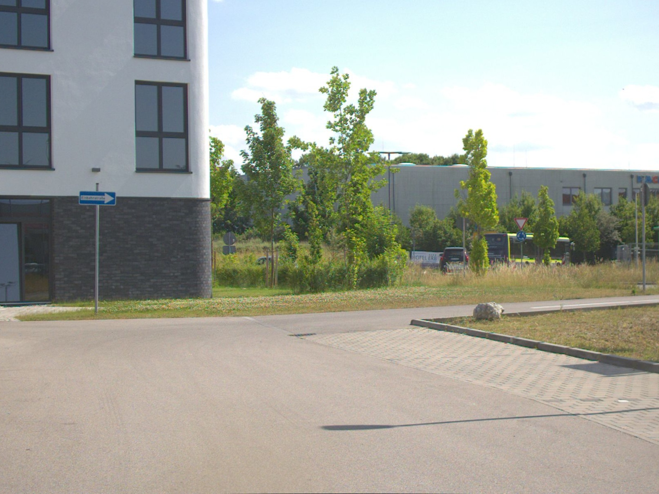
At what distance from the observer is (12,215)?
37387 millimetres

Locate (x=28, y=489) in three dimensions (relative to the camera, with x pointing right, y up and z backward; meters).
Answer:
(-1.86, -1.49, -8.73)

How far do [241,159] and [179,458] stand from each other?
46606 millimetres

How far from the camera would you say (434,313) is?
30.4 meters

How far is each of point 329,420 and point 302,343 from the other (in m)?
10.5

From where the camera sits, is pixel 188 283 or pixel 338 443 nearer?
pixel 338 443

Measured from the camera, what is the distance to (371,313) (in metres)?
30.9

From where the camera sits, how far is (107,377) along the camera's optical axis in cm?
1674

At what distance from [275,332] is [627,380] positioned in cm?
1096

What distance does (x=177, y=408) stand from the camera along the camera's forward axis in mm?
13267

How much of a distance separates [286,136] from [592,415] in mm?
37050

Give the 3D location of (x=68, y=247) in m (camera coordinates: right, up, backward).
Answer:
(-7.02, -0.01, -38.03)

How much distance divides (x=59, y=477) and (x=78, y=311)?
2421cm

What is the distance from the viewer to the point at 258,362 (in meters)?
19.3

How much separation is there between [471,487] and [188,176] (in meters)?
31.5

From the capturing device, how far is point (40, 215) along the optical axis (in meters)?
37.7

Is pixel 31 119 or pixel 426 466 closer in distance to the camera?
pixel 426 466

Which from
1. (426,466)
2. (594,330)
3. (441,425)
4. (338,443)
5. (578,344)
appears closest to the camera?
(426,466)

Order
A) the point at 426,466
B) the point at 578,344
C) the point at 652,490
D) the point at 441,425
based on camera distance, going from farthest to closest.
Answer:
1. the point at 578,344
2. the point at 441,425
3. the point at 426,466
4. the point at 652,490

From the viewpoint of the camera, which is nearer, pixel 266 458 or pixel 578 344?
pixel 266 458

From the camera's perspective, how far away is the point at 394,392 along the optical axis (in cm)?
1522

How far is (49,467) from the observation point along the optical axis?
31.7 feet

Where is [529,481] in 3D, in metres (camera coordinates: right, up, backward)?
(1.31, -1.53, -9.23)
